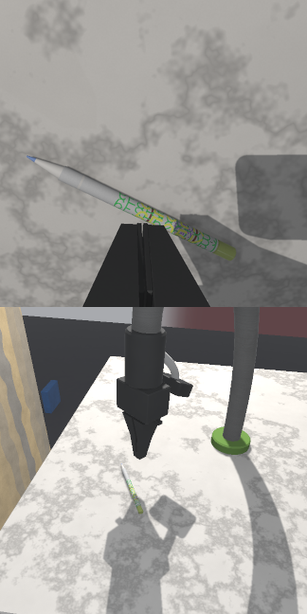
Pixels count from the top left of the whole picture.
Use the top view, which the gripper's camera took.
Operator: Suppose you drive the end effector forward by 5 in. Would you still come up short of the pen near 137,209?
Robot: No
